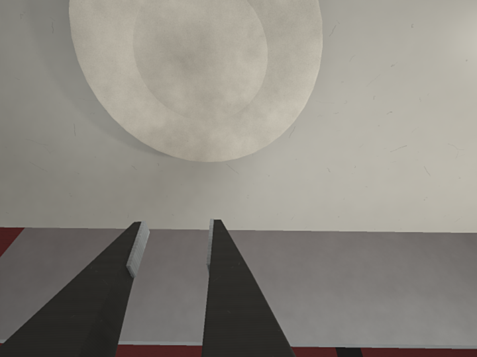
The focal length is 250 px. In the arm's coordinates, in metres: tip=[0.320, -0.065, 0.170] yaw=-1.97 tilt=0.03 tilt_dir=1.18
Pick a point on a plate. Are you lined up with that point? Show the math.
Plate: at (200, 69)
Going straight down, the gripper lands at: (216, 70)
Offset right in the picture ≈ -0.018 m
Offset up in the picture ≈ 0.001 m
Picture right, in the arm's axes = (cos(yaw), sin(yaw)) = (cos(-1.97), sin(-1.97)) = (-0.389, -0.921)
Picture up, in the arm's axes = (-sin(yaw), cos(yaw)) = (0.921, -0.389)
Move = offset right * picture right + offset up * picture up = -0.018 * (-0.389, -0.921) + 0.001 * (0.921, -0.389) = (0.008, 0.016) m
New position = tip + move = (0.320, -0.065) + (0.008, 0.016) = (0.328, -0.049) m
Length of the move = sqrt(0.008^2 + 0.016^2) = 0.018 m
Lined up (within 0.02 m)? 0.018 < 0.02, so yes
